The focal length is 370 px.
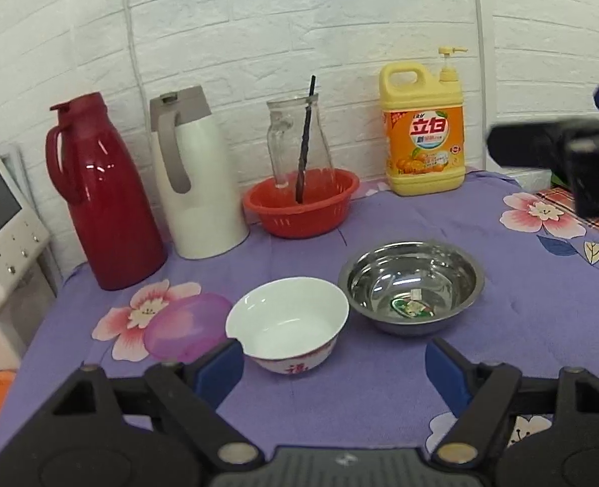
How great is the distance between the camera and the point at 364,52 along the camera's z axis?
0.614 m

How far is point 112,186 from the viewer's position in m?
0.506

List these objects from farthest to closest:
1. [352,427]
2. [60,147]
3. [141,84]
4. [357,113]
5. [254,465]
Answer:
[357,113] > [141,84] > [60,147] > [352,427] > [254,465]

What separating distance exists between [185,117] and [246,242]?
0.216 metres

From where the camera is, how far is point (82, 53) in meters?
0.526

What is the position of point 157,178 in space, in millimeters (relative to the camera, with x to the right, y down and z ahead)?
(-214, -96, 526)

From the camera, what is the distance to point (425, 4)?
22.81 inches

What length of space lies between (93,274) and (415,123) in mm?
589

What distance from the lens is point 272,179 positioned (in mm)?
670

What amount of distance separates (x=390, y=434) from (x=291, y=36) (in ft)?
2.006

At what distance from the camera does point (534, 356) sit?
0.916ft

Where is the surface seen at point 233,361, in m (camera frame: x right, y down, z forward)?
(-0.024, 0.041, 0.126)

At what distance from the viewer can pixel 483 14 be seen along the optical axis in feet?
1.938

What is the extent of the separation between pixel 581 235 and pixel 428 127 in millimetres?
303

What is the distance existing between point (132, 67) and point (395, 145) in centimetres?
48.6

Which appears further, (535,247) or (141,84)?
(141,84)

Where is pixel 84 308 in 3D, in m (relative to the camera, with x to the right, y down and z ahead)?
(-0.335, 0.094, 0.502)

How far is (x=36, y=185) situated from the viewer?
0.607 m

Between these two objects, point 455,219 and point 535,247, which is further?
point 455,219

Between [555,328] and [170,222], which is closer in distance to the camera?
[555,328]

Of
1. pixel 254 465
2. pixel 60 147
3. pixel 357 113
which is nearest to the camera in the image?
pixel 254 465

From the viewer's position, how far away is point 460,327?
1.107 ft

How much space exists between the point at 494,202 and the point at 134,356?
0.581 m
